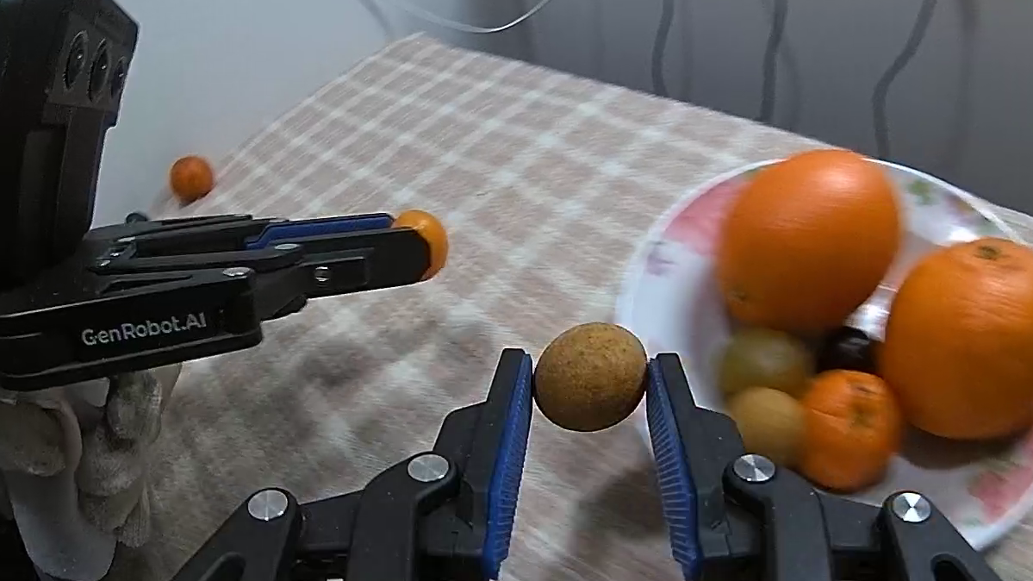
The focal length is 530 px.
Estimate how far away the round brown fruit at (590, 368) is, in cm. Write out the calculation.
Real span ≈ 2.5 cm
Edges: (590, 323), (590, 432)
Span in the image = 432 - 323 = 109 px
Depth = focal length × real span / span in the image = 530 × 2.5 / 109 = 12.2 cm
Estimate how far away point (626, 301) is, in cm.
18.3
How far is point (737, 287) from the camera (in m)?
0.173
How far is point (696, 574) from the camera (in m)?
0.065
